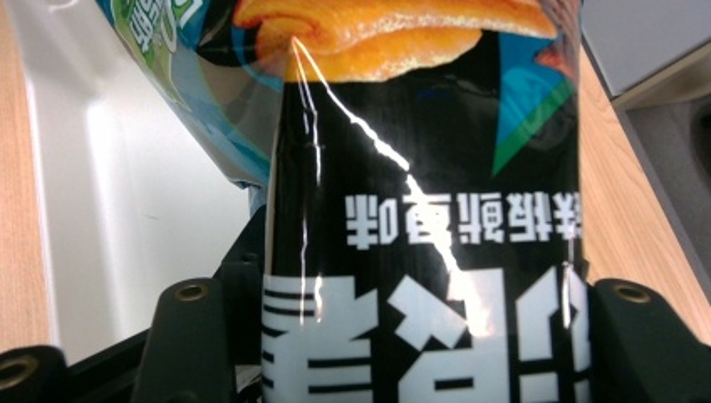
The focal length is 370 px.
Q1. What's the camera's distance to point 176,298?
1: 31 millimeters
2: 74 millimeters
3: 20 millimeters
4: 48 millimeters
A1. 2: 74 millimeters

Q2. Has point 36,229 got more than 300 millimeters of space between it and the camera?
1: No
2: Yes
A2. 1: No

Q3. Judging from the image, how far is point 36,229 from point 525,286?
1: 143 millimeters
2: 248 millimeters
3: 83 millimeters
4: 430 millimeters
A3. 2: 248 millimeters

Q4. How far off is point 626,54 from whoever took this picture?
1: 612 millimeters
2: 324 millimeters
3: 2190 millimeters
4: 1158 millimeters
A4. 4: 1158 millimeters

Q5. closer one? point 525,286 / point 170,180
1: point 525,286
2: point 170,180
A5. 1: point 525,286

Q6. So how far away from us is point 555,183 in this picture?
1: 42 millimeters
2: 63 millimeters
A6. 2: 63 millimeters

